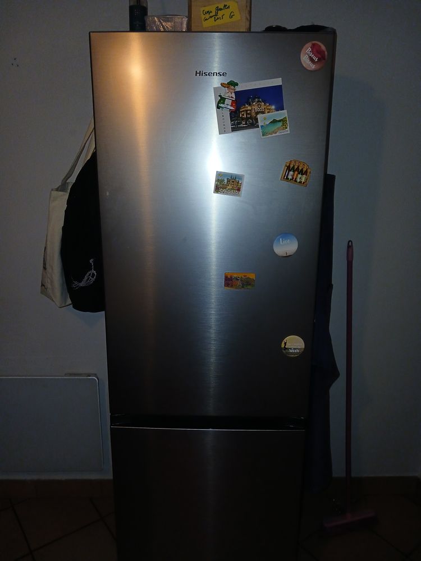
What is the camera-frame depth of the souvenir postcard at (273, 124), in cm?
102.9
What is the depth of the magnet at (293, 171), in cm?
105.4
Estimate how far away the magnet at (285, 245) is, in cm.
109.8
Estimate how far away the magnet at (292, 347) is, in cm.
116.3
